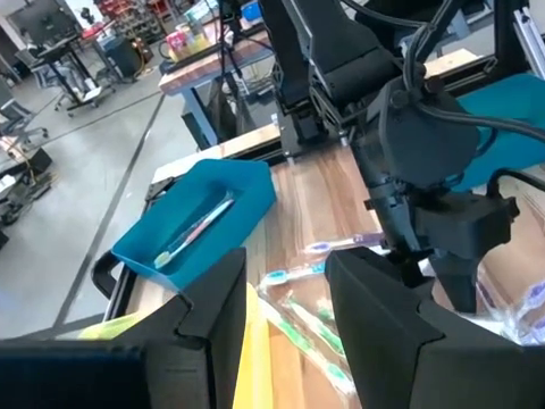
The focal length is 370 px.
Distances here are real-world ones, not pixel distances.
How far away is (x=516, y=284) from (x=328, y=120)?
0.877 feet

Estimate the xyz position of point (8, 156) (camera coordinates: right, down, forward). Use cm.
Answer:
(-333.8, -61.1, 449.3)

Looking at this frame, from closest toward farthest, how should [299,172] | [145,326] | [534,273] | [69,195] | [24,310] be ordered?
[145,326] → [534,273] → [299,172] → [24,310] → [69,195]

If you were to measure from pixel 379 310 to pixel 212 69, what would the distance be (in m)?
1.838

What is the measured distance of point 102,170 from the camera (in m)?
3.795

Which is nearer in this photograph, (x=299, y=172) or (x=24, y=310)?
(x=299, y=172)

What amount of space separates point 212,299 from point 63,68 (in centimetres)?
666.4

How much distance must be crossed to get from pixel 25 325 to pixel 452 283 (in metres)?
2.667

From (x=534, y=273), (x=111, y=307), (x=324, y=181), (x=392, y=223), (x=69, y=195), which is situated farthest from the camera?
(x=69, y=195)

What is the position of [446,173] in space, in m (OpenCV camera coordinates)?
(0.123, -0.022, 0.263)

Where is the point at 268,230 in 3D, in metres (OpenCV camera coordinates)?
(-0.007, 0.044, 0.629)

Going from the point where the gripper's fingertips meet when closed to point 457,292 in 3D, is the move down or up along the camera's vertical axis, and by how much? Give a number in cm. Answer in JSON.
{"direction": "down", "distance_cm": 6.3}

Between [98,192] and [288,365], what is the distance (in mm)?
3467

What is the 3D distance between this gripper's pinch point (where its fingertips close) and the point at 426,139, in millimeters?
196

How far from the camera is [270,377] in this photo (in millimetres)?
416

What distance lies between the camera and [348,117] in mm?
328

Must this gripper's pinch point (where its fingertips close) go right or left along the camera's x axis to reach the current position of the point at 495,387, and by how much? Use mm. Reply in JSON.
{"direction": "right", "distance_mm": 21}

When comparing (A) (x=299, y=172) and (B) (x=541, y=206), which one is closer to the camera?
(B) (x=541, y=206)

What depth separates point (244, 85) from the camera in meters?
3.107

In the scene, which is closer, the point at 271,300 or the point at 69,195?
the point at 271,300

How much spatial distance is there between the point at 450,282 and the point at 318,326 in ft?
0.539

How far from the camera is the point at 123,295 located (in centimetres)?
61.4

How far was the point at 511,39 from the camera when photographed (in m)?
0.637

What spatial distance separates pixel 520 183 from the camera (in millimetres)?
499

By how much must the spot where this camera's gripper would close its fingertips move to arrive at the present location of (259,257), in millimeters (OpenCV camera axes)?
(-28, 64, 476)

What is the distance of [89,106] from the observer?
5.845 m

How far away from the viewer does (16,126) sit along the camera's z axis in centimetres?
503.9
